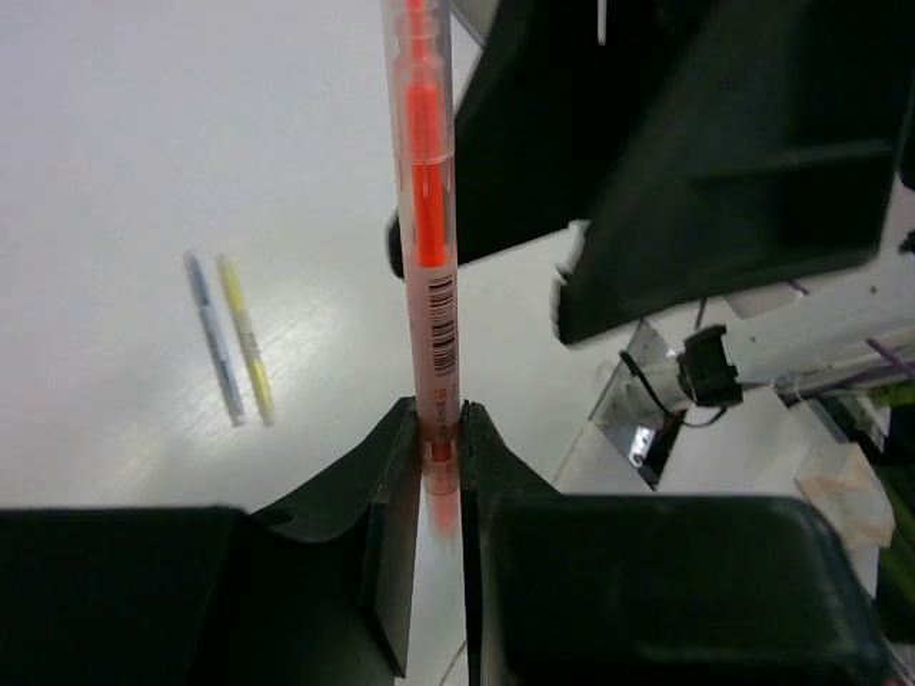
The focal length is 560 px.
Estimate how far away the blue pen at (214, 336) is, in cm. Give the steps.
Real size ≈ 15.4 cm
Opposite edges: (190, 251), (240, 425)
Size in pixels = √((240 − 190)² + (425 − 251)²) = 181 px
Depth = focal length × real size / size in pixels = 560 × 15.4 / 181 = 47.6 cm
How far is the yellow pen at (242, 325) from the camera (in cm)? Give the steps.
Real size ≈ 15.5 cm
Opposite edges: (222, 254), (272, 424)
Size in pixels = √((272 − 222)² + (424 − 254)²) = 177 px
Depth = focal length × real size / size in pixels = 560 × 15.5 / 177 = 49.0 cm
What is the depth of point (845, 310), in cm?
48.3
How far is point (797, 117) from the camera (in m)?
0.12
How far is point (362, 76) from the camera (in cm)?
64.4
